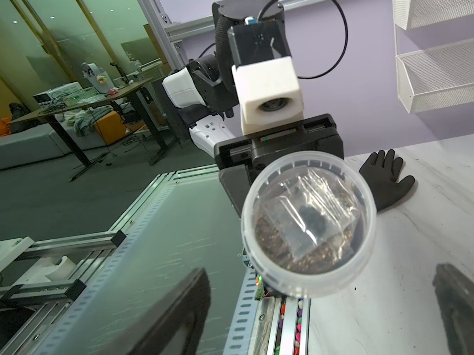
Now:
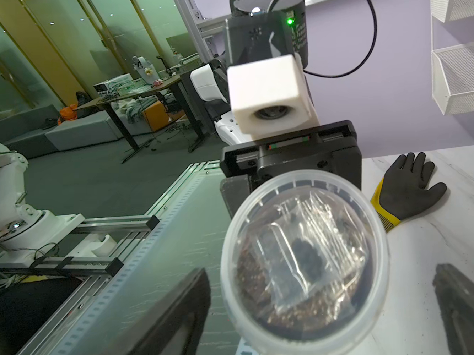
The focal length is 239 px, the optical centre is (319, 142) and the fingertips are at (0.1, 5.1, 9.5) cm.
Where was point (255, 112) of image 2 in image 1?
[262, 104]
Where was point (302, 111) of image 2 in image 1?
[299, 103]
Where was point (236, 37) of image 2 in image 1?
[242, 42]
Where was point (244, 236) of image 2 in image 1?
[258, 208]
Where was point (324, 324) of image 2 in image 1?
[332, 264]
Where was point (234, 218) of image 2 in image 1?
[248, 195]
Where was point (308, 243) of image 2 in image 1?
[312, 207]
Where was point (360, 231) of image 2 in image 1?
[352, 195]
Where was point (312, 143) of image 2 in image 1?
[299, 134]
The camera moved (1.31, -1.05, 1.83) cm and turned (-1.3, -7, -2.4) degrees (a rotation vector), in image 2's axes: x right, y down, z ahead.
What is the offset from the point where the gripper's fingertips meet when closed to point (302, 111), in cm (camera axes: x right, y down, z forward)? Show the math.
Same point in image 1: (299, 103)
Lens distortion: small
Without the rotation = (299, 103) rotated by (1.3, 7, 2.4) degrees = (330, 97)
Shift in x = 330 - 302 = 28 px
Pixels from centre = 330 - 319 = 11 px
Depth = (focal length × move right - pixels from centre × move ahead) / shift = (239 × 1.31 - 11 × 1.83) / 28 = (313.09 - 20.13) / 28 = 292.96 / 28 = 10.5 cm
Right of the camera = (x - centre x) × depth / focal length = (302 - 319) × 10.5 / 239 = -0.7 cm
Down from the camera = (y - centre y) × depth / focal length = (111 - 142) × 10.5 / 239 = -1.4 cm
From the fingertips = (right, down, depth) - fingertips = (-0.7, -1.4, 10.5) - (0.1, 5.1, 9.5) = (-0.8, -6.5, 1.0) cm
Between the fingers? no
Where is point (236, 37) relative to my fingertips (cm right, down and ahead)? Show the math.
Same point in image 1: (242, 42)
Lens distortion: small
Without the rotation = (242, 42) rotated by (1.3, 7, 2.4) degrees = (277, 36)
Shift in x = 277 - 236 = 41 px
Pixels from centre = 277 - 319 = -42 px
Depth = (focal length × move right - pixels from centre × move ahead) / shift = (239 × 1.31 - (-42) × 1.83) / 41 = (313.09 - (-76.86)) / 41 = 389.95 / 41 = 9.5 cm
Right of the camera ≈ -3.3 cm
Down from the camera ≈ -3.9 cm
From the fingertips = (right, down, depth) - fingertips = (-3.3, -3.9, 9.5) - (0.1, 5.1, 9.5) = (-3.4, -9.0, 0.0) cm
Between the fingers? no
